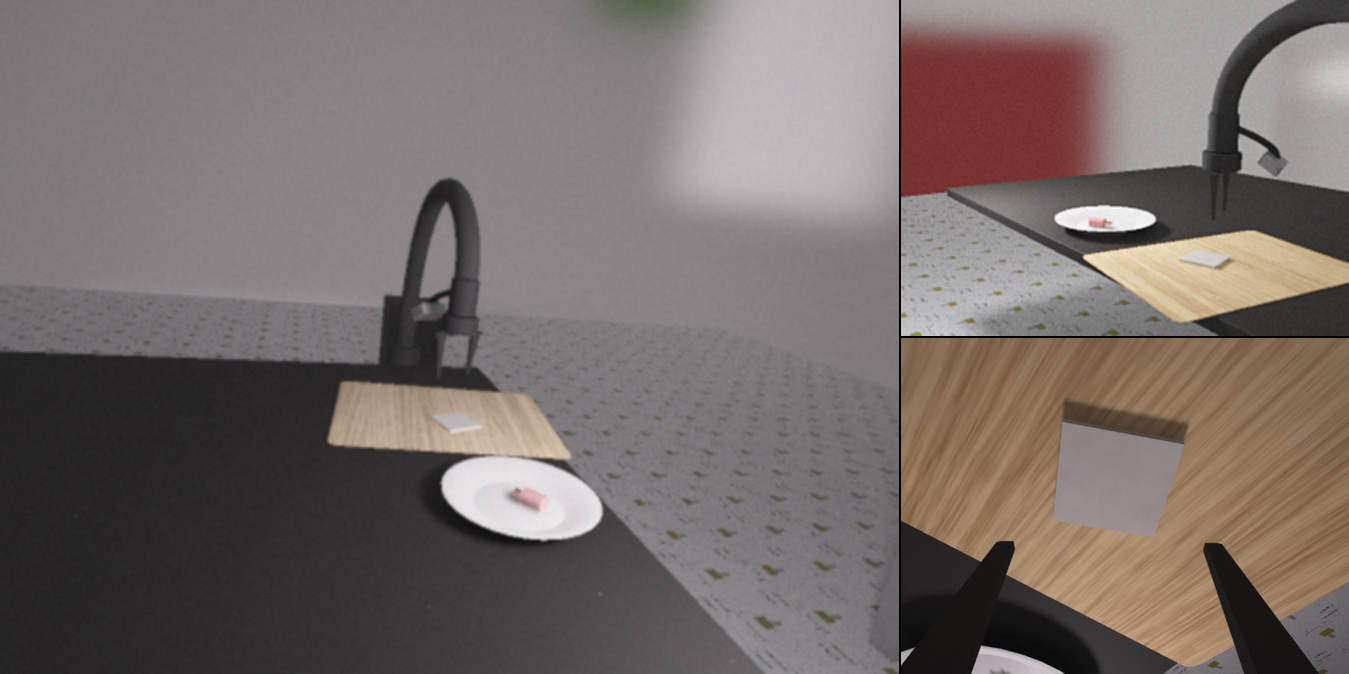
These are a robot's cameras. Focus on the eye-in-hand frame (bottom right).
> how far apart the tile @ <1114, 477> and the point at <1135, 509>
About 2.9 cm.
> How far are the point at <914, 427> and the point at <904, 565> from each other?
Approximately 13.8 cm.
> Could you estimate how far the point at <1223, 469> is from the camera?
About 21.6 cm from the camera.
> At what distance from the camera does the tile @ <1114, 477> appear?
21.4 cm from the camera.
